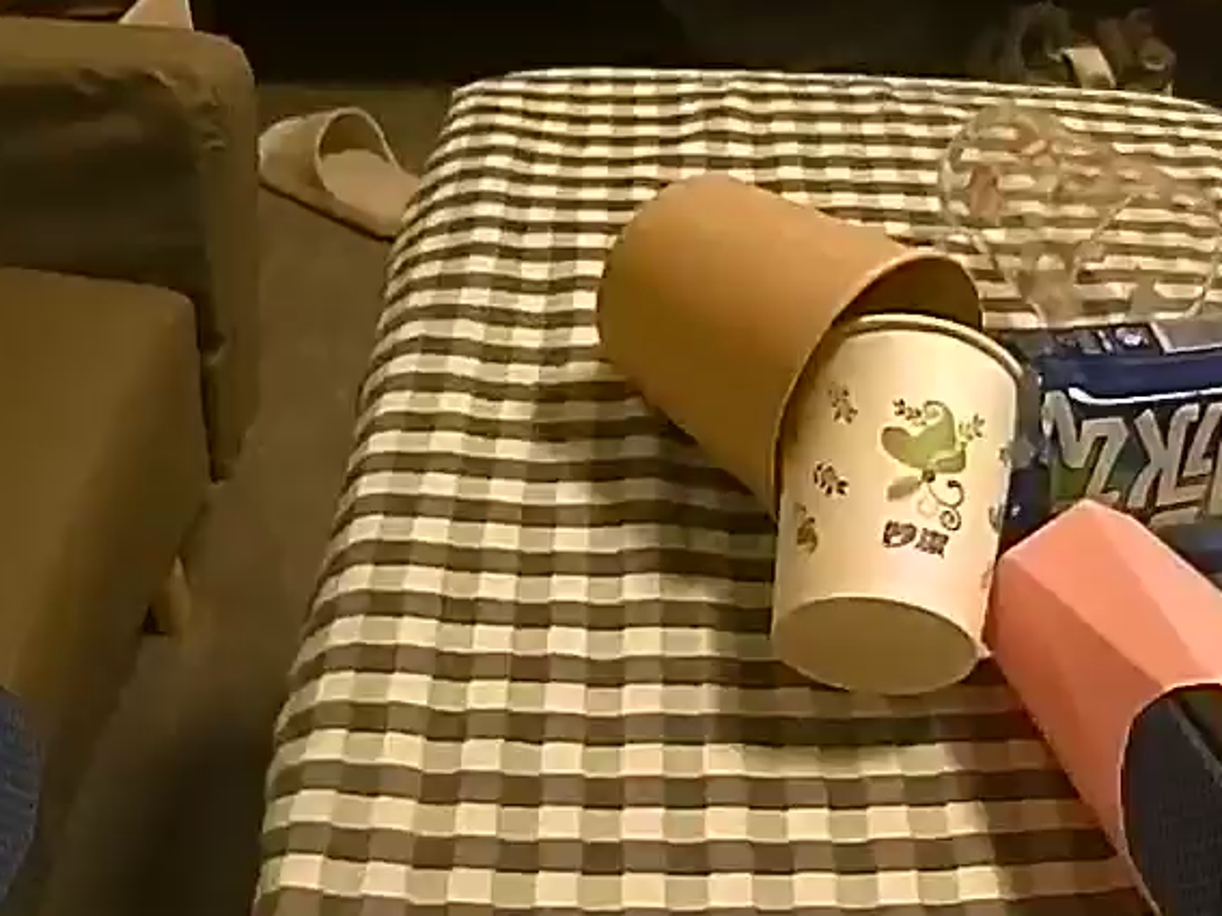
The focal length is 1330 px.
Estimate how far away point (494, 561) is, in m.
0.37
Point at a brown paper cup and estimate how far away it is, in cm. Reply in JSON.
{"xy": [727, 283], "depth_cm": 36.2}
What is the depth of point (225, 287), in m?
0.87
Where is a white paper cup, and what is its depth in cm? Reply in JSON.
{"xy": [895, 449], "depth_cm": 32.0}
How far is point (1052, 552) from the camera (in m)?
0.31
